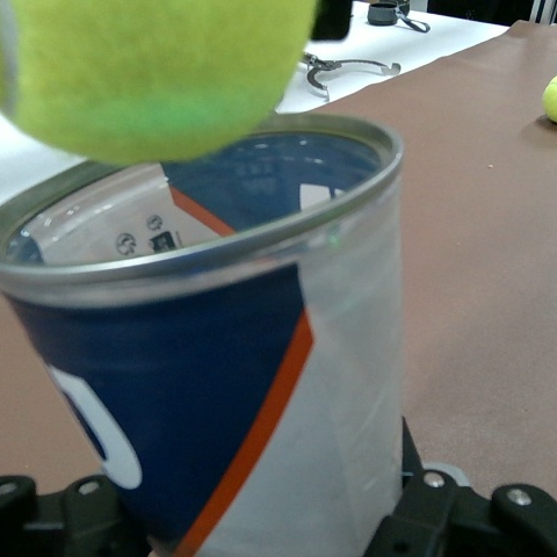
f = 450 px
gap fingertips the can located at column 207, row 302 (mm)	117
